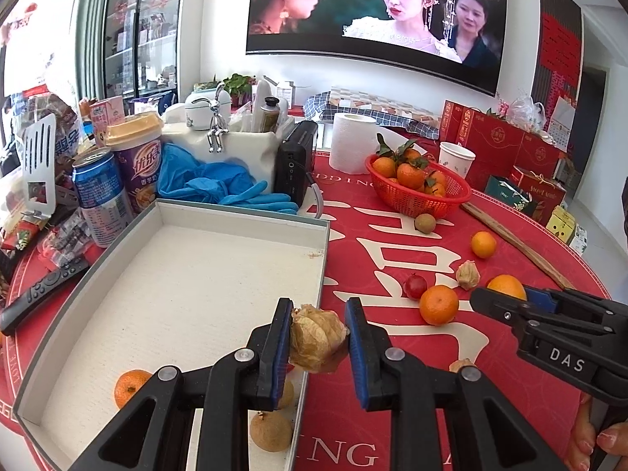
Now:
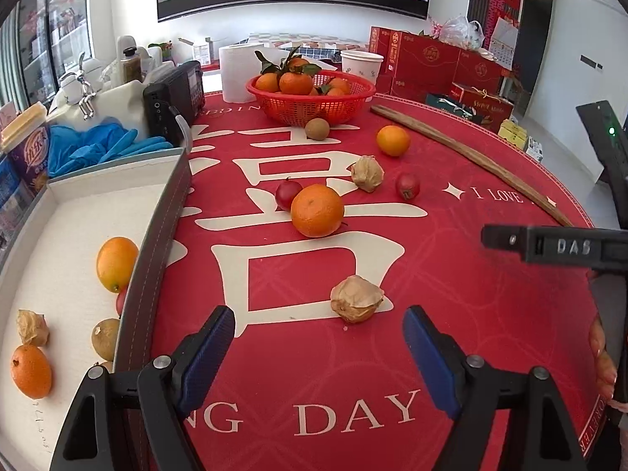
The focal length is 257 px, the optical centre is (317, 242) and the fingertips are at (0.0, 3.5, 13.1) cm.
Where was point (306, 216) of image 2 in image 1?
[436, 310]
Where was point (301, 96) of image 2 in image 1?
[417, 192]
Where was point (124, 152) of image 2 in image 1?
[253, 201]
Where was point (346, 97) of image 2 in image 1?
[451, 198]
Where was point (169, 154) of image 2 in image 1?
[309, 222]
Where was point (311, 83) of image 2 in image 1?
[423, 178]
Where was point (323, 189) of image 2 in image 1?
[448, 290]
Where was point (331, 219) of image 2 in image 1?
[451, 314]
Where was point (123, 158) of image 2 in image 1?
[256, 209]
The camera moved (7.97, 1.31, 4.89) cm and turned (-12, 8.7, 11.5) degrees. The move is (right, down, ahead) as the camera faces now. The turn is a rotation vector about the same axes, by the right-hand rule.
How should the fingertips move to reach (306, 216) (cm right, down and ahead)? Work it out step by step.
Same point in image 1: (436, 310)
Lens distortion: too large to triangulate
Depth ~ 16.1 cm
Right of the camera = (x - centre x) * depth / focal length = (306 - 317) * 16.1 / 257 = -0.7 cm
Down from the camera = (y - centre y) * depth / focal length = (216 - 242) * 16.1 / 257 = -1.6 cm
From the fingertips = (right, down, depth) - fingertips = (-0.7, -1.6, 16.1) - (0.0, 3.5, 13.1) = (-0.7, -5.1, 3.0) cm
Would closing now pinch that exact spot? no
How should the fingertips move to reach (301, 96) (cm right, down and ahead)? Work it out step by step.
Same point in image 1: (417, 192)
Lens distortion: too large to triangulate
Depth ~ 24.1 cm
Right of the camera ~ -1.7 cm
Down from the camera ~ -15.4 cm
From the fingertips = (right, down, depth) - fingertips = (-1.7, -15.4, 24.1) - (0.0, 3.5, 13.1) = (-1.7, -18.9, 11.0) cm
Would closing now pinch that exact spot? no
